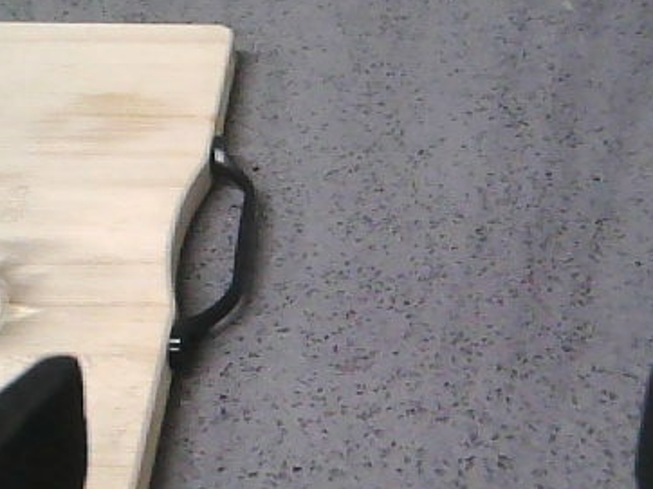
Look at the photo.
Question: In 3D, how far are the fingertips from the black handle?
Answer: ~19.9 centimeters

